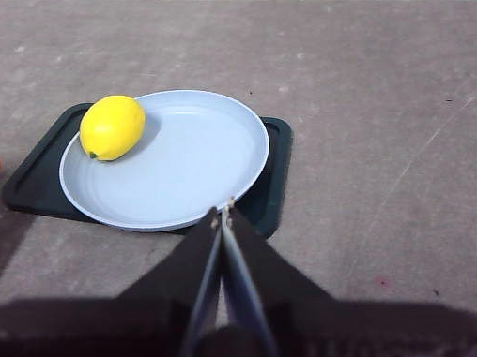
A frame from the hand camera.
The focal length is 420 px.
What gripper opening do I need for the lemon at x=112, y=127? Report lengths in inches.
2.4 in
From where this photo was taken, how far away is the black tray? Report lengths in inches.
16.3 in
